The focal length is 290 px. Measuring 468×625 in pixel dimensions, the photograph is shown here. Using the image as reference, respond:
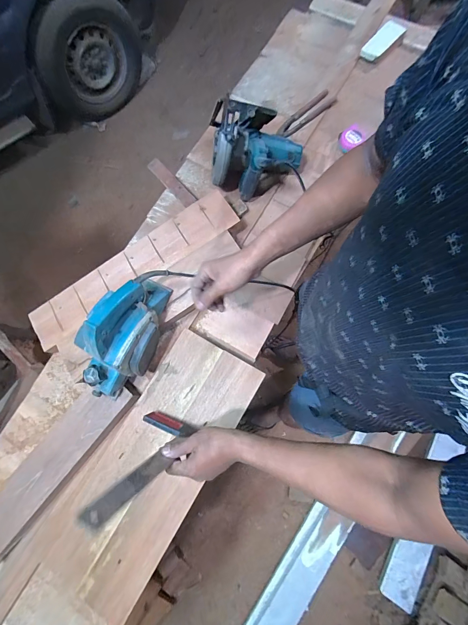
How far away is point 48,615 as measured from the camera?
0.641 metres

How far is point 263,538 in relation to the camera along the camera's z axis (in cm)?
130.3

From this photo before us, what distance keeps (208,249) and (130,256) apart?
7.92 inches

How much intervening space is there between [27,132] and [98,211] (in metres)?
0.629

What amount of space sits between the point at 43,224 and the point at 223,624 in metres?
2.286

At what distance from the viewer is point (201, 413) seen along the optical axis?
65.0 cm

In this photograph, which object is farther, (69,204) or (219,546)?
(69,204)

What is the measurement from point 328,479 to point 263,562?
4.079ft

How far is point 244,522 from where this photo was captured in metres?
1.330

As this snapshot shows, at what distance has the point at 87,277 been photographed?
73.9 centimetres

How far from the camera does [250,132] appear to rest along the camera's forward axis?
699mm

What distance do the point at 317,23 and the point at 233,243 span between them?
0.866 meters

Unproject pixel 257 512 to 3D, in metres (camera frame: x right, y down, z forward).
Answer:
(0.107, 0.905, 1.334)

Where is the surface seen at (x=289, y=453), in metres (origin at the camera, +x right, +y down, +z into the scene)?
(0.080, 0.204, 0.426)

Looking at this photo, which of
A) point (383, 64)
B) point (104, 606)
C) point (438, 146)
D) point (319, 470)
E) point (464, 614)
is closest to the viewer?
point (438, 146)

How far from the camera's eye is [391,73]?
0.881m

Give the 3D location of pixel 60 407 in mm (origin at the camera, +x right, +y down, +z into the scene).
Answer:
(-430, 236, 728)

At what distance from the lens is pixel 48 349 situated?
72.9 centimetres

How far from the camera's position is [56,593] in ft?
2.124

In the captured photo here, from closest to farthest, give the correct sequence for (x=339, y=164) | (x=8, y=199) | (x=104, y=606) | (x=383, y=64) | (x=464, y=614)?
(x=339, y=164) → (x=104, y=606) → (x=383, y=64) → (x=464, y=614) → (x=8, y=199)

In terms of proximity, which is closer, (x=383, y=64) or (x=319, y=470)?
(x=319, y=470)

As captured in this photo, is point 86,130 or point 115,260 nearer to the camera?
point 115,260

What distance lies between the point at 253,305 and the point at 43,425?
594 mm
